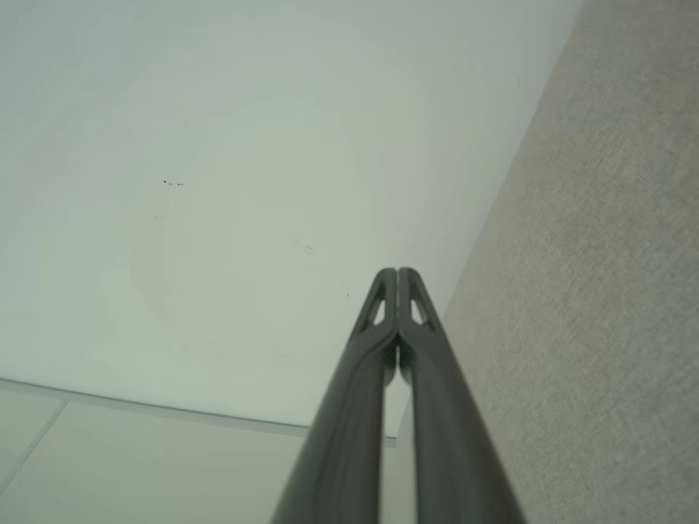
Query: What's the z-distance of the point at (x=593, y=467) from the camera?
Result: 17.7 cm
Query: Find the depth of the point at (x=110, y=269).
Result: 83.5 cm
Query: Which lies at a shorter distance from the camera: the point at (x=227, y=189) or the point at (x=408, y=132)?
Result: The point at (x=408, y=132)
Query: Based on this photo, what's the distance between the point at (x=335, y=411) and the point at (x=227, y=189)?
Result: 66.3 cm
